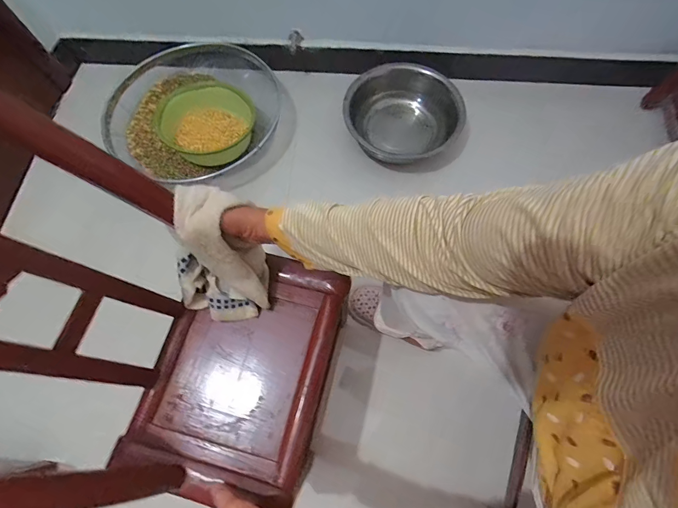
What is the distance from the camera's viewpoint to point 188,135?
0.999 m

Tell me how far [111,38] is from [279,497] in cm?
133.6

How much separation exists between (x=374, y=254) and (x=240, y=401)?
12.82 inches

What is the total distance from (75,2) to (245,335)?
1134 millimetres

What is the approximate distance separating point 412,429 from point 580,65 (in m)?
1.202

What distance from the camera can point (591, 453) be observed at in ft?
0.884

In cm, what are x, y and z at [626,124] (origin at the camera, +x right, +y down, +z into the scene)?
(101.1, -45.6, 121.7)

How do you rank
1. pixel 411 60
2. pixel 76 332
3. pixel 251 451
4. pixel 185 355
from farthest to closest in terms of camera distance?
pixel 411 60 > pixel 185 355 > pixel 251 451 > pixel 76 332

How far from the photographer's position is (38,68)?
3.250ft

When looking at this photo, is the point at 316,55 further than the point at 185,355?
Yes

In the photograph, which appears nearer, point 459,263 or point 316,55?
point 459,263

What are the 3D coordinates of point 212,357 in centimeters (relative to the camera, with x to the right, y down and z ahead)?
(-20.3, 16.6, 55.5)

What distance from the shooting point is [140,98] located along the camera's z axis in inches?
42.65

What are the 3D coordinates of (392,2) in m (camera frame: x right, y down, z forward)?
(0.127, -0.593, 0.815)

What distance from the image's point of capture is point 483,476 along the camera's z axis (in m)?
0.721

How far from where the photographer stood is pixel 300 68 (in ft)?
3.509

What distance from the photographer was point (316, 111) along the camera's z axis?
1.236 meters

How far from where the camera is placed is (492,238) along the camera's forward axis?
302 mm

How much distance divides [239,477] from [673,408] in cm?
49.3

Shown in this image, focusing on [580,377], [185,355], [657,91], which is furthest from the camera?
[657,91]

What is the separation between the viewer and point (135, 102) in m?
1.070

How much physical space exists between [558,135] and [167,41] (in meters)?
1.386

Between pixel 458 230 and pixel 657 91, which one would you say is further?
pixel 657 91
